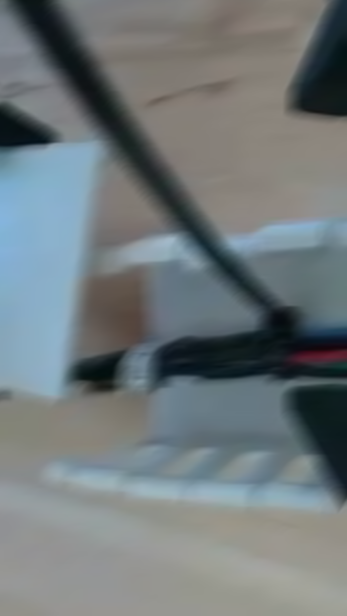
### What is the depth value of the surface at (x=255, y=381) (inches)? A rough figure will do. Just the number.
6

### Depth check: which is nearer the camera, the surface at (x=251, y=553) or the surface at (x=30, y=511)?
surface at (x=251, y=553)

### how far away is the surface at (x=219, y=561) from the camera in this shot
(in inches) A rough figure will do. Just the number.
7

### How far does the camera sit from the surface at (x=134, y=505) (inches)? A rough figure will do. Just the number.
7

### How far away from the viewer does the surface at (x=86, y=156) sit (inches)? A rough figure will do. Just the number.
5

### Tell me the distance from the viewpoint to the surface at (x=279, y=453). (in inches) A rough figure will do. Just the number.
6

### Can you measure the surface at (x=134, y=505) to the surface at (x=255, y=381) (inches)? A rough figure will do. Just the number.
2

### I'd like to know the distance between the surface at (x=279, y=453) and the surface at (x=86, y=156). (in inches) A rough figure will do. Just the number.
3

